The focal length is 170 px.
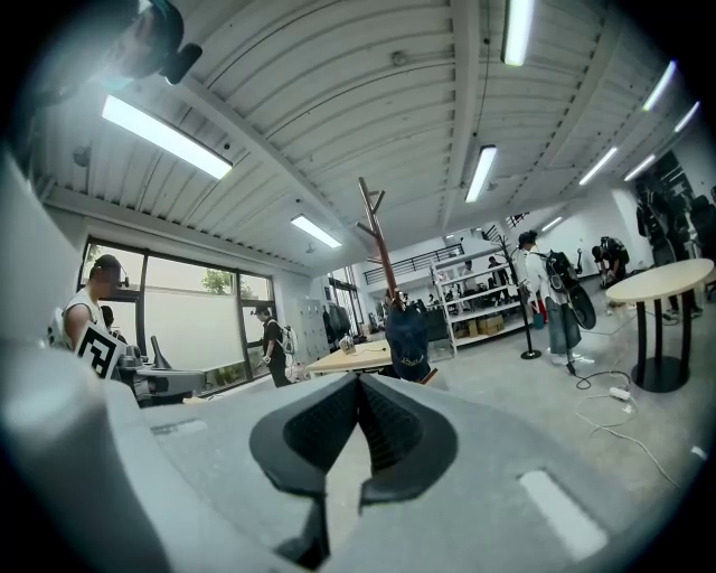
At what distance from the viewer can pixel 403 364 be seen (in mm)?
508

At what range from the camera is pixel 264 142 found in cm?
113.4

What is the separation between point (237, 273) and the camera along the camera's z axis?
9.401ft

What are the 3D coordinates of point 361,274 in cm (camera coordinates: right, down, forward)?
(5.7, -42.5, 528.1)

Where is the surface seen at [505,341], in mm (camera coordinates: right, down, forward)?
(2656, 983, 2462)

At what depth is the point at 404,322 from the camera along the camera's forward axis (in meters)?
0.501

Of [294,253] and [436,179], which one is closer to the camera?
[436,179]

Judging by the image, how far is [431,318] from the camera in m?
2.845

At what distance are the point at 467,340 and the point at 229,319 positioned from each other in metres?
4.433

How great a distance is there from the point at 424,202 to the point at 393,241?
137.4cm

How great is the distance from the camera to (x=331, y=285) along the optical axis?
4.889 metres

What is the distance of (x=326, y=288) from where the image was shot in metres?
4.958

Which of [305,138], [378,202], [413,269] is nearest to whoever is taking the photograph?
[378,202]

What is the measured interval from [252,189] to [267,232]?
979 mm

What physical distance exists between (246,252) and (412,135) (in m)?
3.157

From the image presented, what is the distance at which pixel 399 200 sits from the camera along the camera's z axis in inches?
102.98

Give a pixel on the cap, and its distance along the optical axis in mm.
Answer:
[407,336], 470 mm

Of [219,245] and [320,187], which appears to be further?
[219,245]
